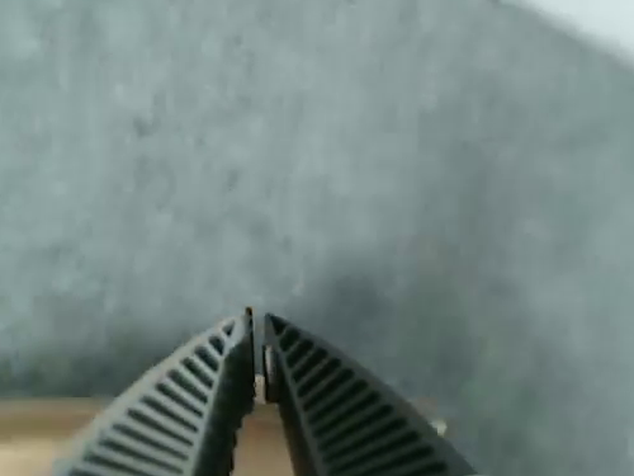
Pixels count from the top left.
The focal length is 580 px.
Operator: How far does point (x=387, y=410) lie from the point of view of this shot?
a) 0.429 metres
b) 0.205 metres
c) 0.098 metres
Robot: c
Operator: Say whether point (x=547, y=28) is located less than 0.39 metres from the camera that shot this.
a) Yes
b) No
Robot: a
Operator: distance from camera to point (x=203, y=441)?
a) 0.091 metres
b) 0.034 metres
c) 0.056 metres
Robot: a
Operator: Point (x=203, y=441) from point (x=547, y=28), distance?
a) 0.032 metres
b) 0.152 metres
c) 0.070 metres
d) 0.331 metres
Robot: b
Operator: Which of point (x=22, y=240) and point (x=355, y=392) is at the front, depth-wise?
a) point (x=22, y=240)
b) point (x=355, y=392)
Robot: b
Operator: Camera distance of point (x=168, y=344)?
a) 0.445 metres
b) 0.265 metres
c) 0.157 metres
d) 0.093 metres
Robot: c
